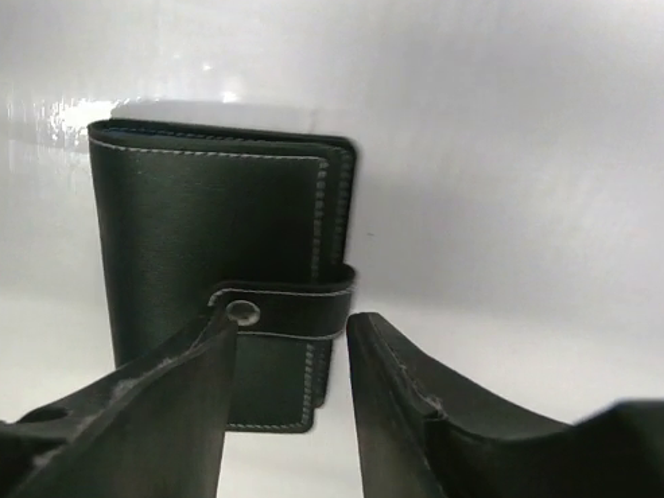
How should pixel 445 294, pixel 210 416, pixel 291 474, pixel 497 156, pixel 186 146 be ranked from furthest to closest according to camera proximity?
1. pixel 291 474
2. pixel 445 294
3. pixel 497 156
4. pixel 186 146
5. pixel 210 416

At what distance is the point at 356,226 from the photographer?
6.95 inches

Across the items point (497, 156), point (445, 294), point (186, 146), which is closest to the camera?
point (186, 146)

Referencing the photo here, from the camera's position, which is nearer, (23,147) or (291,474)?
(23,147)

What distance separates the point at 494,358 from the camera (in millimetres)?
204

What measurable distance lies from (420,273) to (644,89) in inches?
3.40

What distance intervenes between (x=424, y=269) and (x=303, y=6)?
0.305ft

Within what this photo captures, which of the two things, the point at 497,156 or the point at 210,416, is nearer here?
the point at 210,416

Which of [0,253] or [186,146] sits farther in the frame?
[0,253]

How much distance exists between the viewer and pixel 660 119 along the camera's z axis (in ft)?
0.542

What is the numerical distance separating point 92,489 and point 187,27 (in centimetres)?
13.0

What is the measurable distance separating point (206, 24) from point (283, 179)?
0.048 m

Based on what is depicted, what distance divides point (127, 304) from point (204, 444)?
8.6cm

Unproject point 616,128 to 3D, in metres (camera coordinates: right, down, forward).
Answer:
(0.086, -0.037, 0.166)

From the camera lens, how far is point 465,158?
168 mm

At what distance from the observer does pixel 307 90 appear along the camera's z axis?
0.156m

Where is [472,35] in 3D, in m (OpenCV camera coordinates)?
(0.039, -0.060, 0.152)

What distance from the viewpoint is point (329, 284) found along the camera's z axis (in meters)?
0.166

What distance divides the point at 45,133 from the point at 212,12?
63 mm

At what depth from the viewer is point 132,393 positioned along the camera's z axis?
8.1cm

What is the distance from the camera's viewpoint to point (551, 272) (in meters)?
0.188

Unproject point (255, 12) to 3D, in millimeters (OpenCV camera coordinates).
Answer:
(-21, -65, 146)

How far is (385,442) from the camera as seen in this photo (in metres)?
0.089
